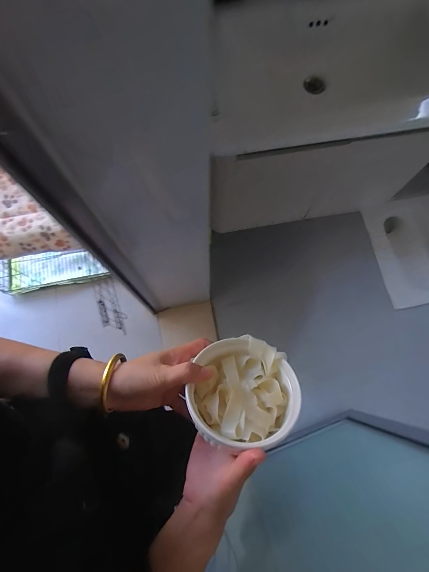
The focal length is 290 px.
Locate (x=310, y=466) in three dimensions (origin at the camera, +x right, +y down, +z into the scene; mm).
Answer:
(308, 580, 888)

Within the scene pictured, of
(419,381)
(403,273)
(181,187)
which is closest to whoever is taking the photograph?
(181,187)

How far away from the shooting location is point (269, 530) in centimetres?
77.4

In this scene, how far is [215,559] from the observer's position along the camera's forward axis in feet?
2.485

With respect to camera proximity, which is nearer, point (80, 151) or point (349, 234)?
point (80, 151)

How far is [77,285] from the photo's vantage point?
137.3cm

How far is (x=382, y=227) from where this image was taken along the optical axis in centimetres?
151.7

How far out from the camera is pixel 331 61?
79.5 centimetres

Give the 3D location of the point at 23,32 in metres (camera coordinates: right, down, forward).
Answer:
(-0.188, -0.249, 0.303)

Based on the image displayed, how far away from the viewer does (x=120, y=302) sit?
1.241m

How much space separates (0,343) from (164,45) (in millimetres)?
425

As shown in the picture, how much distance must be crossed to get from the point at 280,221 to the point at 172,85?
1.938ft

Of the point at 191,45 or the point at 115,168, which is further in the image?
the point at 115,168

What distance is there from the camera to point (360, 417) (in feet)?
3.452

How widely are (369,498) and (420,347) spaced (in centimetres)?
84.8

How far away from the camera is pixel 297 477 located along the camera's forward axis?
879 mm

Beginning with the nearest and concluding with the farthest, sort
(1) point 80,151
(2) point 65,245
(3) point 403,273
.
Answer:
(1) point 80,151 → (2) point 65,245 → (3) point 403,273

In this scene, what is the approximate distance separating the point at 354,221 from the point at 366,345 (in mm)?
609

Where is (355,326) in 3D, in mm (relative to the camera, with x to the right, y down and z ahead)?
(697, 202, 1392)

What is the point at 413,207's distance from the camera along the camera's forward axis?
1.567m

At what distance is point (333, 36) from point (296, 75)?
0.379 ft

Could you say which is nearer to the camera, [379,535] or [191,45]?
[191,45]

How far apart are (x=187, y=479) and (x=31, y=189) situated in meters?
0.426
